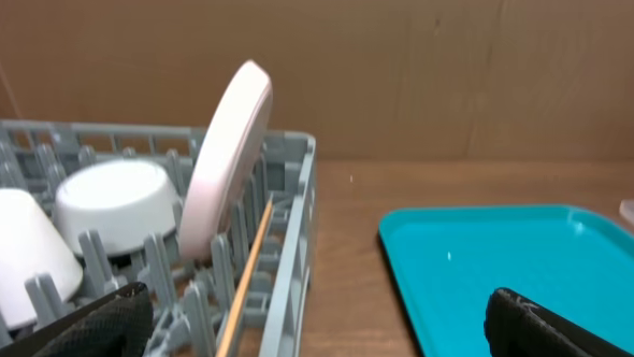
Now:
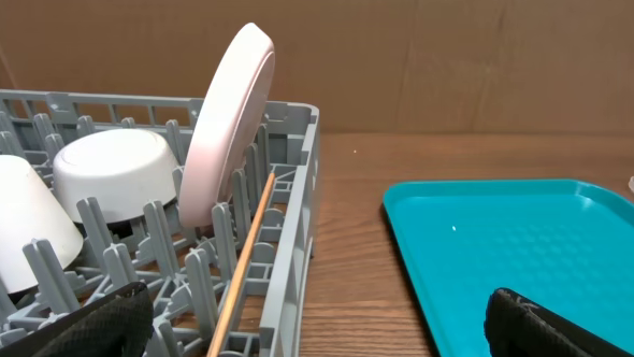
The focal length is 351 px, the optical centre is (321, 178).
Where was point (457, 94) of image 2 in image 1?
[449, 121]
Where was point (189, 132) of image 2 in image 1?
[189, 162]
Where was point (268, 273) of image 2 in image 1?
[266, 303]
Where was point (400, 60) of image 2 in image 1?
[393, 90]
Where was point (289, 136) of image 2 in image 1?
[286, 164]
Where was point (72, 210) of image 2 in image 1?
[73, 242]
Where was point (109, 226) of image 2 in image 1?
[108, 257]
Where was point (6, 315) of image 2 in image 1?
hidden
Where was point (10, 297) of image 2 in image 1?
[9, 333]
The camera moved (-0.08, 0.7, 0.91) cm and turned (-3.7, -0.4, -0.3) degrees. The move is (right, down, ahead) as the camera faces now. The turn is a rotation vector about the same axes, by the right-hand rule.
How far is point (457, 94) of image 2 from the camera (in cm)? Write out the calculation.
In image 1: (449, 121)
Lens distortion: small
With the camera's turn undone = (449, 121) rotated by (3.7, 0.4, 0.3) degrees = (454, 98)
Shift in y = 98 - 94 = 4 px, too small to triangulate
Depth by eye ≈ 59.7 cm
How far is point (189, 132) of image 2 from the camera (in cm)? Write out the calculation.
In image 1: (189, 162)
Lens distortion: small
With the camera's turn undone = (189, 162) rotated by (3.7, 0.4, 0.3) degrees = (191, 139)
Shift in y = 139 - 132 = 7 px, too small to triangulate
Depth by eye ≈ 44.8 cm
